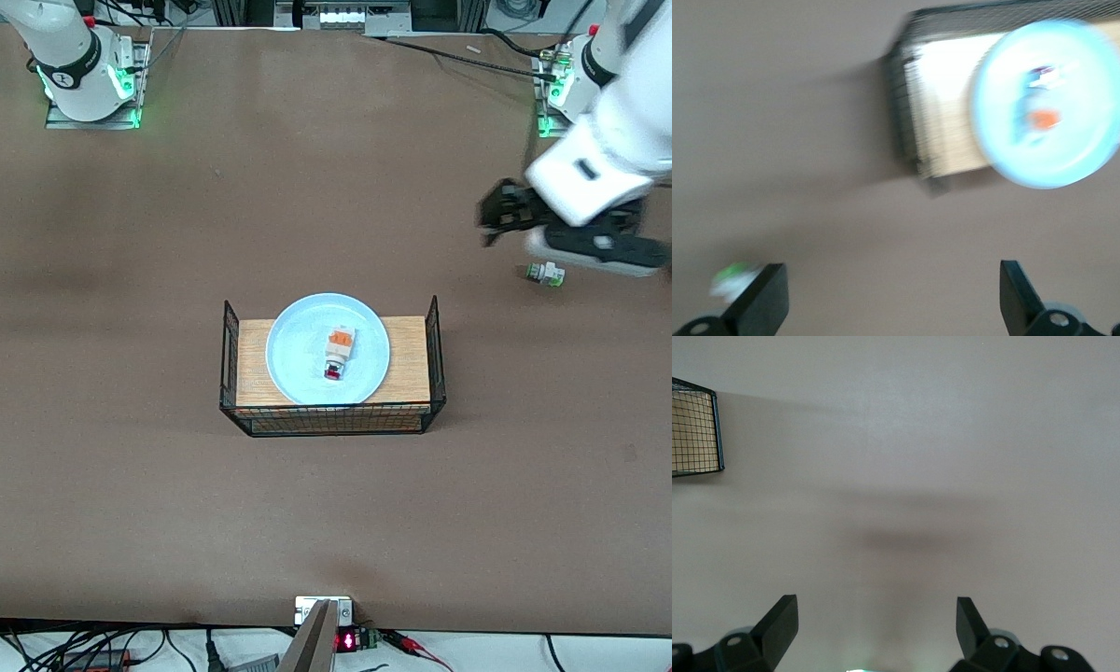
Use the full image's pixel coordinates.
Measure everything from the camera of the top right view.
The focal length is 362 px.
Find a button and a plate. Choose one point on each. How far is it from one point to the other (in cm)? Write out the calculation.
Button: pixel (1046, 120), depth ≈ 40.4 cm
Plate: pixel (1082, 139), depth ≈ 41.7 cm
Offset in the image plane ≈ 5.2 cm
Depth offset = 41.7 - 40.4 = 1.3 cm
Straight-line distance = √(offset in the image plane² + depth offset²) = √(5.2² + 1.3²) = 5.4 cm
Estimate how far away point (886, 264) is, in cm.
56.4
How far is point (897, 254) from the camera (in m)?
0.566
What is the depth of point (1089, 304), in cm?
63.8
